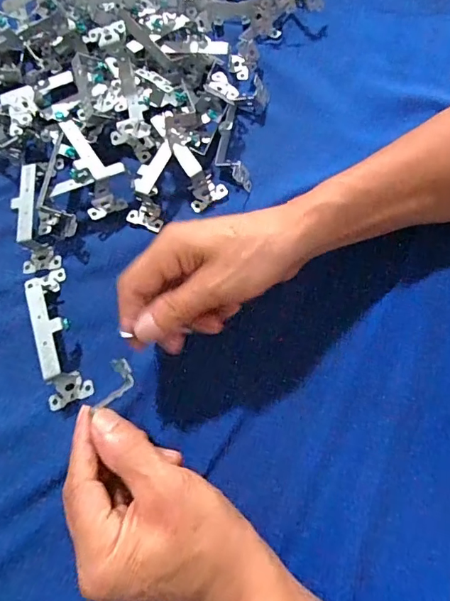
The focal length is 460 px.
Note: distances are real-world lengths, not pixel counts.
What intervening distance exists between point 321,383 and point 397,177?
16.7 centimetres

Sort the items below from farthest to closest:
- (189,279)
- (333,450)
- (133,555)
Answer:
(333,450)
(189,279)
(133,555)

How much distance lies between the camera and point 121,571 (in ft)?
0.896

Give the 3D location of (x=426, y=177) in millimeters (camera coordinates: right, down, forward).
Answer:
(147, -90, 308)

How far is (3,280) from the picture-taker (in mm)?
404

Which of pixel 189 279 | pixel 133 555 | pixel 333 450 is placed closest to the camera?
pixel 133 555

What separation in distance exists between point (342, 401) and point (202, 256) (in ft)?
0.531

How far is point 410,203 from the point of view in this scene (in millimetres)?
316

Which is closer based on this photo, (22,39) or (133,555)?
(133,555)

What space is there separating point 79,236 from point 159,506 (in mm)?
219

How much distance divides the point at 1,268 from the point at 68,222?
0.069 m

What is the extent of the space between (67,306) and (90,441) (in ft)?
0.424

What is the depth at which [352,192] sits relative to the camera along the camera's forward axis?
0.306m

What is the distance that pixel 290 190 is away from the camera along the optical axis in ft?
1.259

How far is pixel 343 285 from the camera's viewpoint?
363mm

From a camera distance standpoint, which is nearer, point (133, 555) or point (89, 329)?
point (133, 555)

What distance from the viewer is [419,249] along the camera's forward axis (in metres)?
0.352

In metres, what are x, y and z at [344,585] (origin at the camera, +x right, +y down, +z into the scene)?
(0.078, 0.173, 0.333)

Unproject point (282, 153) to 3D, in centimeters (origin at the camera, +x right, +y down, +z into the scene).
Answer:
(5.3, -13.6, 39.2)

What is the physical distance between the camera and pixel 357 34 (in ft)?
1.317

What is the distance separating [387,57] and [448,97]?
0.070m

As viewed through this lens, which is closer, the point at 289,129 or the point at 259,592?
the point at 259,592

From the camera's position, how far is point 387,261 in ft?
1.167
